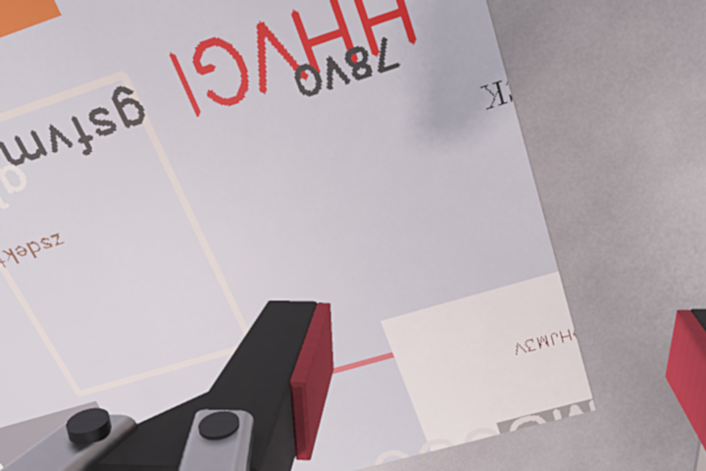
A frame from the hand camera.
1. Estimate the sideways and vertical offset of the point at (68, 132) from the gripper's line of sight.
Left 9.7 centimetres; up 2.1 centimetres.
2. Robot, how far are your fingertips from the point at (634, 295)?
~7.1 centimetres.
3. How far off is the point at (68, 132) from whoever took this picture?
~15.4 centimetres.
